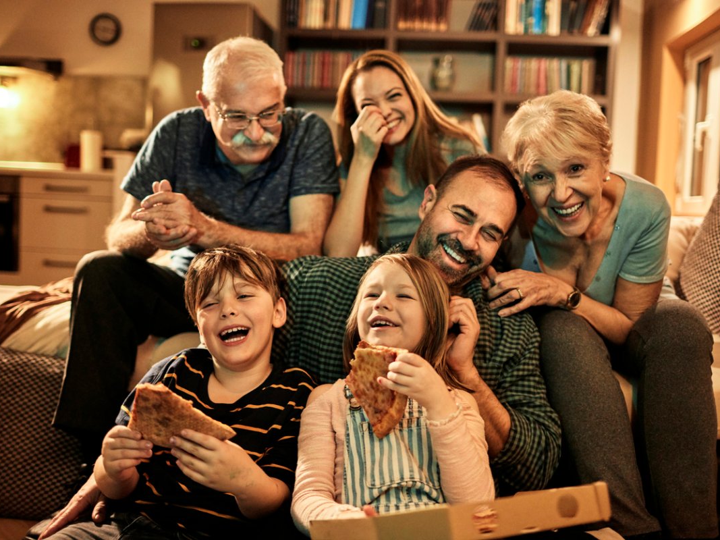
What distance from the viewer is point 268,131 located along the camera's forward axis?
211cm

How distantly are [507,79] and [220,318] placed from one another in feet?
13.5

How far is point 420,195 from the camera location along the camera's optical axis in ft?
7.84

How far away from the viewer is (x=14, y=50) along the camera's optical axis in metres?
5.87

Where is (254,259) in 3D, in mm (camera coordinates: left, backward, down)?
(235, -1545, -23)

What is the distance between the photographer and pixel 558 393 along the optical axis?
1618 mm

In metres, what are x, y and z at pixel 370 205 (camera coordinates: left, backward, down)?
(-0.04, -2.38, -0.22)

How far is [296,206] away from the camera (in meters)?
2.22

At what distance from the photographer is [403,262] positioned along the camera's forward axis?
1432 millimetres

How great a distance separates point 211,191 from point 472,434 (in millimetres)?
1283

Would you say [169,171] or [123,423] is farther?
[169,171]

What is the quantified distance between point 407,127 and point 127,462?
1.49 meters

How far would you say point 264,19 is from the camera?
532 cm

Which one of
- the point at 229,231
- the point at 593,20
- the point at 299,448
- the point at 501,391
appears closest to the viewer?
the point at 299,448

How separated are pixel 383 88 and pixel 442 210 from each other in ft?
2.62

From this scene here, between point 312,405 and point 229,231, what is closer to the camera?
point 312,405

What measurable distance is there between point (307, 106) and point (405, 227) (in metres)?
3.28

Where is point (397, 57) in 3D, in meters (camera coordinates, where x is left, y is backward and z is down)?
(-0.13, -2.35, -0.72)

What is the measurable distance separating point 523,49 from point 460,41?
0.48 metres

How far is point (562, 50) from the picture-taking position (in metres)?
5.11

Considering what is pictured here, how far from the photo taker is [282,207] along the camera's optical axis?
2244 mm

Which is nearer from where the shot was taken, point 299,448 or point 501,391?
point 299,448

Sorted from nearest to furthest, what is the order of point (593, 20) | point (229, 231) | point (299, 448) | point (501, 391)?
point (299, 448)
point (501, 391)
point (229, 231)
point (593, 20)
